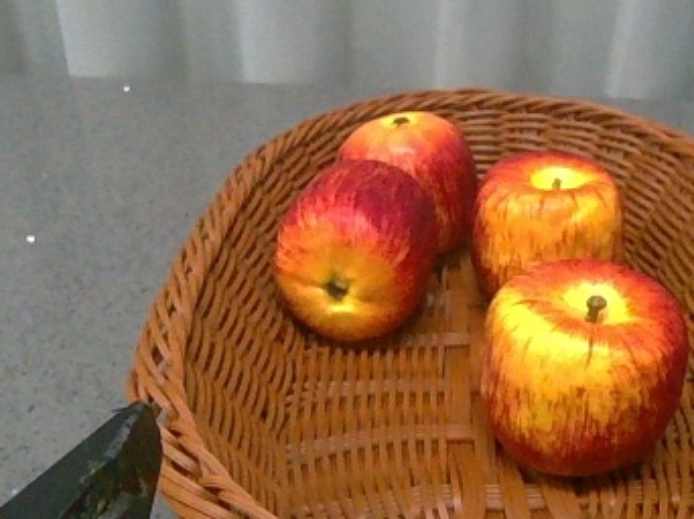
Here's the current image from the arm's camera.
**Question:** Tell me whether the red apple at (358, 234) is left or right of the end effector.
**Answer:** Left

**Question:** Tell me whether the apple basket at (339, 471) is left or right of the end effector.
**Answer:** Left

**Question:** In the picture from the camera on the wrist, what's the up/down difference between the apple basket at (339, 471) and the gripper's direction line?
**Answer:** 13.8 centimeters down

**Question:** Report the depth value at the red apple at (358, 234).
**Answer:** Around 31.3 centimeters

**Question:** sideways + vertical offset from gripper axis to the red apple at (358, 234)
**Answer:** 3.0 centimeters left, 8.3 centimeters down

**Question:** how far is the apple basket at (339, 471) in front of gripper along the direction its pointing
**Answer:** Around 12.6 centimeters

